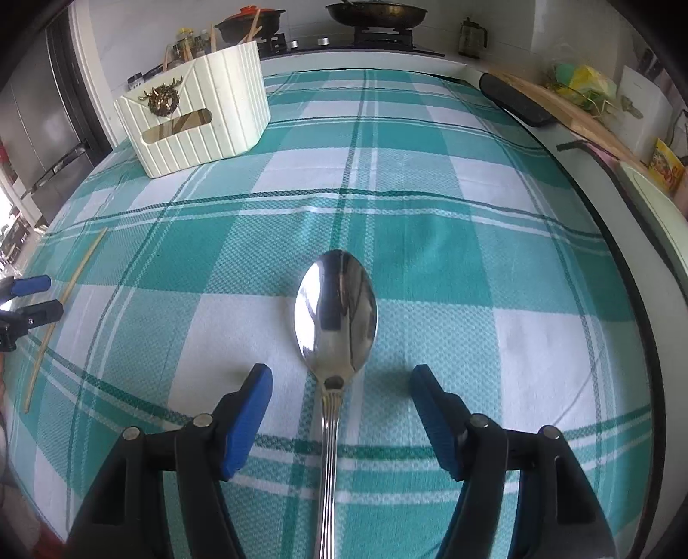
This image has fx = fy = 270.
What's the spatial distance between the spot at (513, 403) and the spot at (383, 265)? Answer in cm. My estimate is 10.9 cm.
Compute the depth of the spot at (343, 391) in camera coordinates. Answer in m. 0.115 m, roughly.
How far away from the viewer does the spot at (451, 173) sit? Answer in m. Around 0.205 m.
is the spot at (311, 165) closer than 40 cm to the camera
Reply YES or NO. YES
